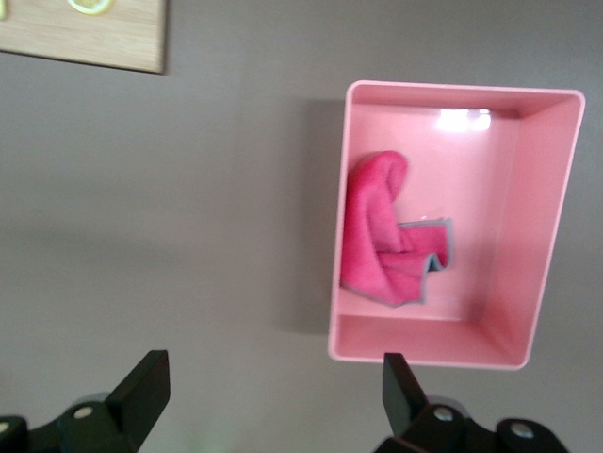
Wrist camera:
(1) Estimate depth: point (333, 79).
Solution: About 46.5 cm.
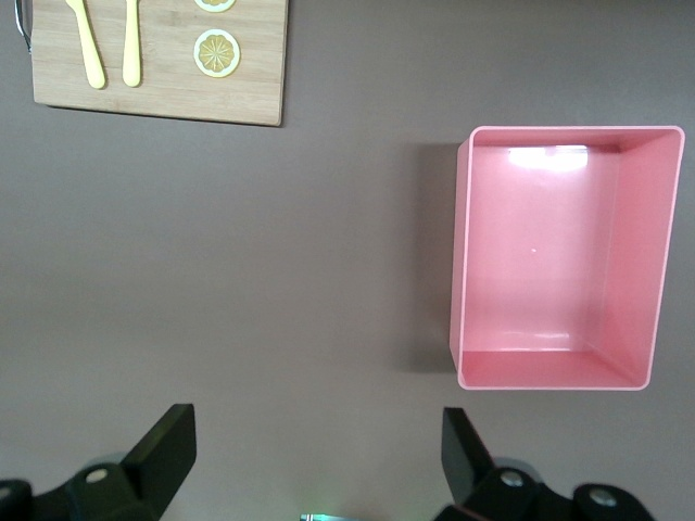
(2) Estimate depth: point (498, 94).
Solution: About 56.0 cm.
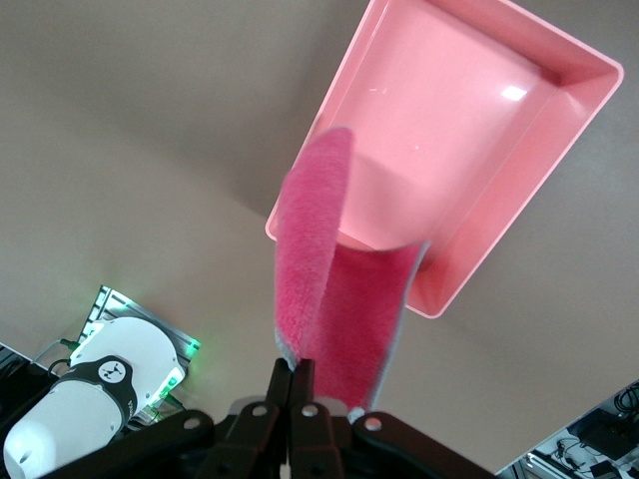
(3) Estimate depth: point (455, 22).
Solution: About 43.9 cm.
